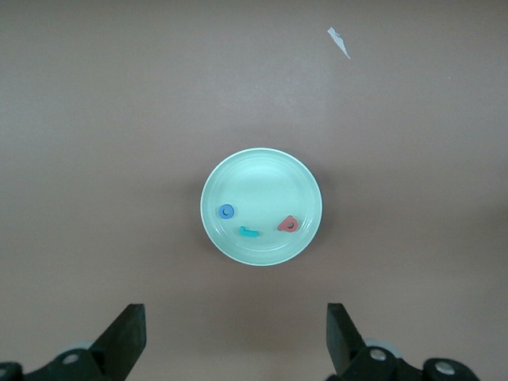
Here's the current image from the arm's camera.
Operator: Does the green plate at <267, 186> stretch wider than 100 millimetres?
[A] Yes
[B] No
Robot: A
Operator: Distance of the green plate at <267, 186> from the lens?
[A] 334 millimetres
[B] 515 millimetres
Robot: B
